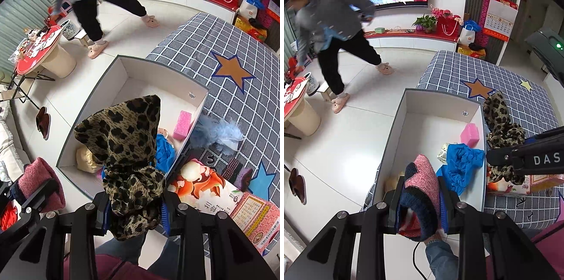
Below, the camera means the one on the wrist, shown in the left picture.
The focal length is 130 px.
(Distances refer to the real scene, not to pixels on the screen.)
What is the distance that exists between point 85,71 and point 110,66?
1077 mm

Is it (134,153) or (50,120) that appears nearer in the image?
(134,153)

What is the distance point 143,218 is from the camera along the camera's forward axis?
80 millimetres

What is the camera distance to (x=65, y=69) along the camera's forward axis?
106.6 cm

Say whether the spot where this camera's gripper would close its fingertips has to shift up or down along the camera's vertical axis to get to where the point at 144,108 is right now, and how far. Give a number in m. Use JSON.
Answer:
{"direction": "up", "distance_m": 0.062}

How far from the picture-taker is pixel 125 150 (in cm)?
7.6

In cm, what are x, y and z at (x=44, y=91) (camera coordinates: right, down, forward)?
(-113.1, -59.7, 120.9)

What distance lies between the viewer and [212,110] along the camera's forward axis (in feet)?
0.932

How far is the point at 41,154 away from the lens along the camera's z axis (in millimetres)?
1089

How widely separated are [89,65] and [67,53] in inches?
11.82

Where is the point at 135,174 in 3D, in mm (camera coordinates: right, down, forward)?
(-3, 22, 82)

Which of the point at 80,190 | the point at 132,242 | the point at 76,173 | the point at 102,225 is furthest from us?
the point at 132,242

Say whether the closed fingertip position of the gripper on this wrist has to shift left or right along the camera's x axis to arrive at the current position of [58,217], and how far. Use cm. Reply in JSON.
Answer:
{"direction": "left", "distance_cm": 4.8}

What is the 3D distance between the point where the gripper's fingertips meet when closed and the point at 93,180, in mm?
201

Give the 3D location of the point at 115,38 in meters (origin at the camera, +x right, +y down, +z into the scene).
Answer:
(-0.241, -1.061, 1.067)

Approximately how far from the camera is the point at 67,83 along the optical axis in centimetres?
111.4

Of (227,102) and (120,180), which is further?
(227,102)

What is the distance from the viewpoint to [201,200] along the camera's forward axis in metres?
0.206

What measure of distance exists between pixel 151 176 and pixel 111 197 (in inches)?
1.20

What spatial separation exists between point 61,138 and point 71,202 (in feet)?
1.895

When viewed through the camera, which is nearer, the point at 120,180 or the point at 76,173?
the point at 120,180

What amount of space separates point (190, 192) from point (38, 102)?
173.1 centimetres

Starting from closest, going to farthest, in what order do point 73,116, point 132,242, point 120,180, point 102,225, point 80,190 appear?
point 102,225, point 120,180, point 80,190, point 132,242, point 73,116

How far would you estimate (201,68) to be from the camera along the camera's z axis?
0.985 feet

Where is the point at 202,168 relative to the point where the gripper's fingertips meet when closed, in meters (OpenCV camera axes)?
(0.114, 0.006, 0.091)

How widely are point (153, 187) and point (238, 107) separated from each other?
332 mm

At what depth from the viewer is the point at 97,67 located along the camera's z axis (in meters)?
1.050
